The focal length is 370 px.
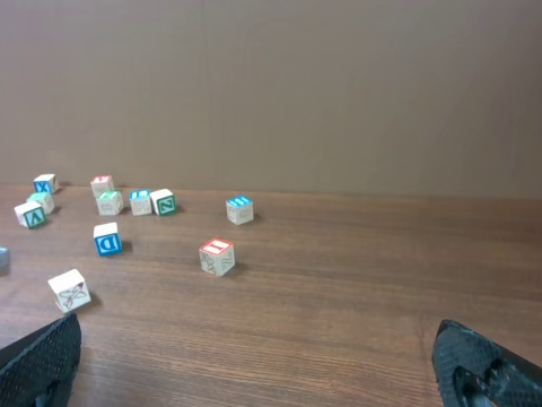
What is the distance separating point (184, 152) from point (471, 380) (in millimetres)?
604

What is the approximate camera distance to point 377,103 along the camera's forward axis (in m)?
0.547

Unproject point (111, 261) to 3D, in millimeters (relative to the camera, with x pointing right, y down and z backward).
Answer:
(-204, 74, -458)

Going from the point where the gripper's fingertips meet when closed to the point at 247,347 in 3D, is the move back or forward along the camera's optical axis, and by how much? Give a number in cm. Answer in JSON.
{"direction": "forward", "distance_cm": 23.0}

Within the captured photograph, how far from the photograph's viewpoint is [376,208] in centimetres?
56.4

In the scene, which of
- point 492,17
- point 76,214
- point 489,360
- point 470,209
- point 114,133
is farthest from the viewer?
point 114,133

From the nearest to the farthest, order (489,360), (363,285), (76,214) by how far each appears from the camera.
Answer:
(489,360), (363,285), (76,214)

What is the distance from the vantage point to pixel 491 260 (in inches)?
17.00

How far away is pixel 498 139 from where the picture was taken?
54.2 centimetres

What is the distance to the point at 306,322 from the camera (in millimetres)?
350

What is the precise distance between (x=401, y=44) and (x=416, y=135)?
0.434 ft

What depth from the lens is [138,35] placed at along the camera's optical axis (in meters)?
0.560

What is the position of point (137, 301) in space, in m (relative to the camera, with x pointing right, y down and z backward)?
(-0.144, 0.105, -0.387)

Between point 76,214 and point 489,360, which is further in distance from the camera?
point 76,214

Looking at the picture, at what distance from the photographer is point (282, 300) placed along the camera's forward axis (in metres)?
0.382

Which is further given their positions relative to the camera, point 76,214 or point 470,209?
point 76,214

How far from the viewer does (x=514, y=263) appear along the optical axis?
424mm

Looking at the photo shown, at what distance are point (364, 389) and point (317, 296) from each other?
0.112m

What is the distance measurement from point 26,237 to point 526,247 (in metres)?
0.675

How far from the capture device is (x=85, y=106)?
2.073 feet

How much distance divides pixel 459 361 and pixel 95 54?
0.662 meters

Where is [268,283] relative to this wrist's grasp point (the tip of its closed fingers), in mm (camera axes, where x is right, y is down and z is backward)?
(0, 54, -313)

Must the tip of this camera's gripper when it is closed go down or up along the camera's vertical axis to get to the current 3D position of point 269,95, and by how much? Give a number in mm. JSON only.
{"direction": "up", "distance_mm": 202}

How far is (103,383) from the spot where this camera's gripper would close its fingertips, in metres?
0.266

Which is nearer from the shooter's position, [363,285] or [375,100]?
[363,285]

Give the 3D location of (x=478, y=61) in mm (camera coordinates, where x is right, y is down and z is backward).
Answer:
(280, -192, -501)

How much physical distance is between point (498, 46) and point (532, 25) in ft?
0.135
